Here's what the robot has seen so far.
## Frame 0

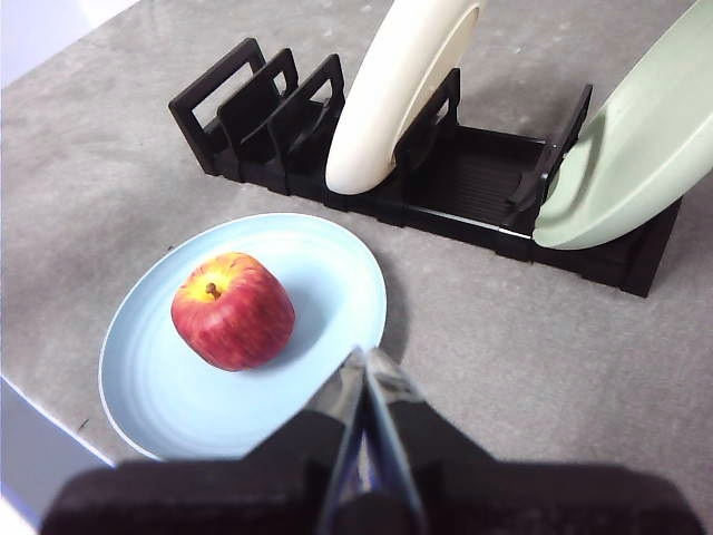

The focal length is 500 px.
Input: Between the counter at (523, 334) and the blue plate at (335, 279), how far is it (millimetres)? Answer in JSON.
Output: {"value_mm": 136}
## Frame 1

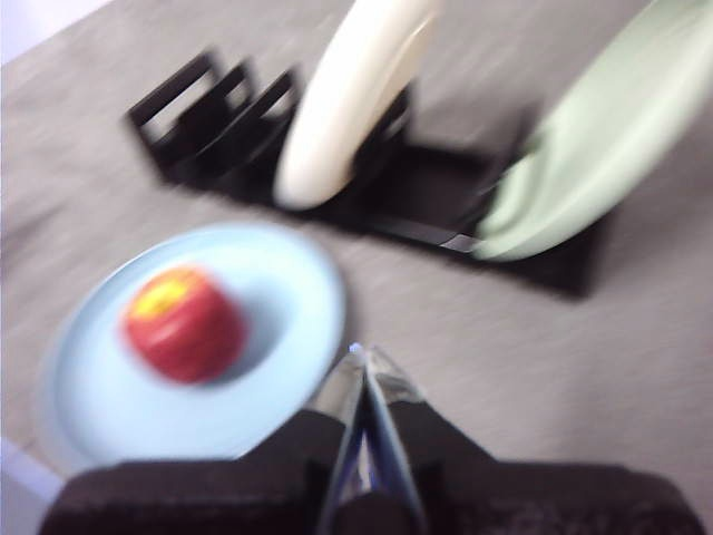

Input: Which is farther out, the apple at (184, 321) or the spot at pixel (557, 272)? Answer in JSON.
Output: {"value": "spot at pixel (557, 272)"}
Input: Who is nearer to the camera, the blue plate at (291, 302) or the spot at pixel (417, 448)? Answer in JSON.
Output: {"value": "spot at pixel (417, 448)"}
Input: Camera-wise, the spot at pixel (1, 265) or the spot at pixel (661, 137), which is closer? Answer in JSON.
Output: {"value": "spot at pixel (661, 137)"}
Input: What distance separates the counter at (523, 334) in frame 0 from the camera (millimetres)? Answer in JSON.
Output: {"value_mm": 321}
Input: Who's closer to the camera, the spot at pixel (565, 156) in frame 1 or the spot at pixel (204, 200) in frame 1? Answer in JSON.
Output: {"value": "spot at pixel (565, 156) in frame 1"}
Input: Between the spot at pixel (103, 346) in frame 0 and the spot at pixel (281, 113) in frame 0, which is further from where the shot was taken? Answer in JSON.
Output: {"value": "spot at pixel (281, 113) in frame 0"}
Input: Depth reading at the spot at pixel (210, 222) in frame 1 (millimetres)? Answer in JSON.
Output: {"value_mm": 445}
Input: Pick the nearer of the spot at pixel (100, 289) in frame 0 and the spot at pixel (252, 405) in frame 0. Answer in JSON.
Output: {"value": "spot at pixel (252, 405) in frame 0"}
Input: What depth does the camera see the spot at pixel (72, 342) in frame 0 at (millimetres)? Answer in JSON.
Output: {"value_mm": 385}
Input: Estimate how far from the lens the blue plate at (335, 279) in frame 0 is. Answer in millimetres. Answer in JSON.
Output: {"value_mm": 369}
